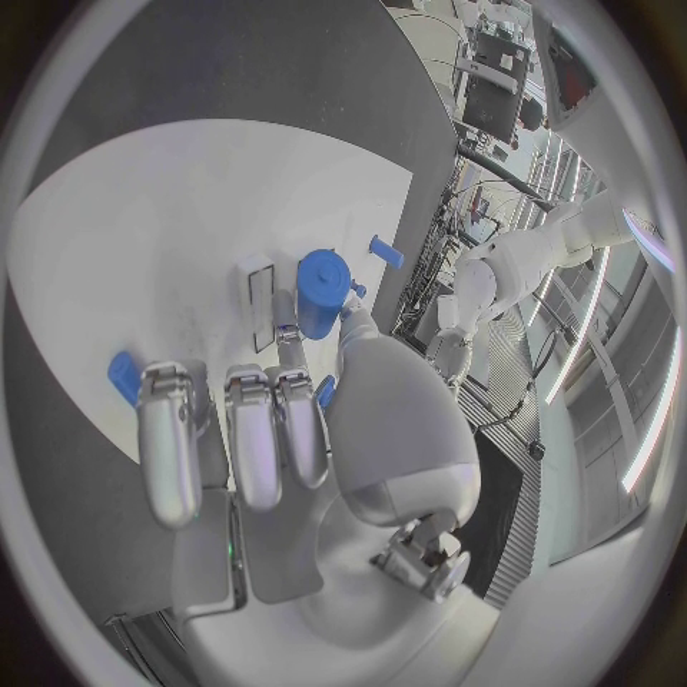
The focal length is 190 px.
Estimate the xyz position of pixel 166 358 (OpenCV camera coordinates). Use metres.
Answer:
(-0.098, 0.007, 0.085)

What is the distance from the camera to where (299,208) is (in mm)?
120

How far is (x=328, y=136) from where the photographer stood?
0.107 meters

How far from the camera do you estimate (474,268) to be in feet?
0.876

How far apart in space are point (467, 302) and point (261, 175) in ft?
1.092

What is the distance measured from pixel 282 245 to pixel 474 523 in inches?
56.30

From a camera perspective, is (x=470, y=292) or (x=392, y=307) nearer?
(x=470, y=292)

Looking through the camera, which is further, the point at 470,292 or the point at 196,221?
the point at 470,292

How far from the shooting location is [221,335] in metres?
0.114

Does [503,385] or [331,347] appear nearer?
[331,347]

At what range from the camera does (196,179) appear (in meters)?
0.062

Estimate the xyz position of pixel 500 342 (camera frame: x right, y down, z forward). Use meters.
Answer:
(1.844, -0.005, 1.734)

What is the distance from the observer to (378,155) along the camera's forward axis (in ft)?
0.533

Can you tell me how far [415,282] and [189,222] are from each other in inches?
30.04

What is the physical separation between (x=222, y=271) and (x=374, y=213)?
0.584ft

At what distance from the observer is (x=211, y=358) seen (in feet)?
0.376

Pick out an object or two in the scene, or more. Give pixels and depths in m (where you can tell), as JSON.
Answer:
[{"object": "small peg", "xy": [384, 251], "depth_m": 0.211}, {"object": "blue cylinder", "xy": [321, 278]}]

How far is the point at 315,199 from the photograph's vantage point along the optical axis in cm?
12.7
